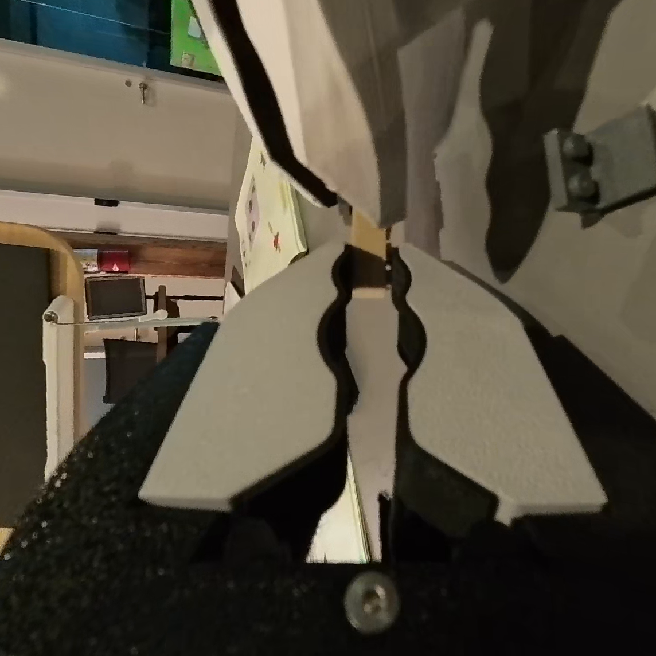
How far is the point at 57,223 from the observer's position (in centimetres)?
348.1

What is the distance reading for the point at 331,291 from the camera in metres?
0.105

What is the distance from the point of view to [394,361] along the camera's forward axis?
174 mm

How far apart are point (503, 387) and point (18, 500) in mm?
561

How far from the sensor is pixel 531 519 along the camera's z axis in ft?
0.206

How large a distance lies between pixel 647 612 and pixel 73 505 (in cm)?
7.3

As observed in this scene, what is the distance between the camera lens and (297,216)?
0.288m

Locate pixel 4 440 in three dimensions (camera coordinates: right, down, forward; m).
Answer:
(-0.302, 0.101, 0.487)

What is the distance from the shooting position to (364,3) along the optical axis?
6.3 centimetres

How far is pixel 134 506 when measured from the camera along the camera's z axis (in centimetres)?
6.8

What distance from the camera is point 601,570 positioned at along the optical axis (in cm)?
5.7

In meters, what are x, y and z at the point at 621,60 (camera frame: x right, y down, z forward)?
(0.058, -0.053, 0.080)

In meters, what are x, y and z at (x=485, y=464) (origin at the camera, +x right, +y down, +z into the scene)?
(0.024, 0.019, 0.069)

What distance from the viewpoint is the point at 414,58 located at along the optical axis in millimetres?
153
